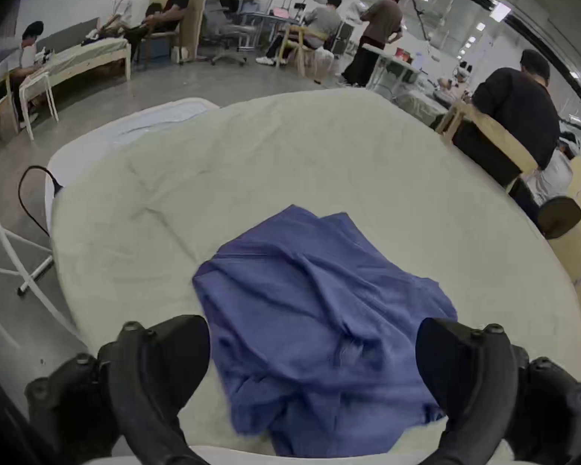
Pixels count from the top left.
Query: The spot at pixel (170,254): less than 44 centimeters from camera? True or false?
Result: true
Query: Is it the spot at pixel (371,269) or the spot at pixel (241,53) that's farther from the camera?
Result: the spot at pixel (241,53)
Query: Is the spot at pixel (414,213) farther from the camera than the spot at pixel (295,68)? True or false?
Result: false
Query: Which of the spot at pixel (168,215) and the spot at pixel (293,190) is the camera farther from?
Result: the spot at pixel (293,190)
